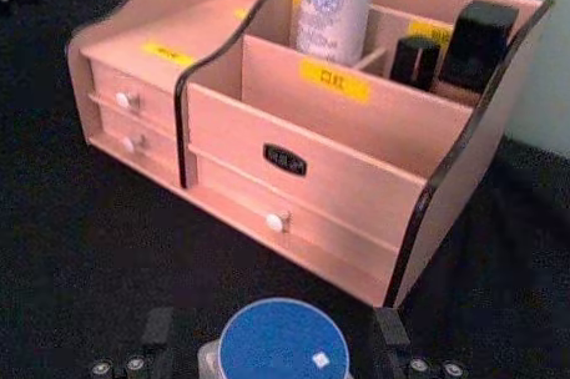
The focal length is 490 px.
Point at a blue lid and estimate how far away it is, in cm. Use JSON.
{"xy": [285, 358], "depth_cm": 19.9}
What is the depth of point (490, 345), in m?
0.268
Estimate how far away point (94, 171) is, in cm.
38.5
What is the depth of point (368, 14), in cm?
33.7
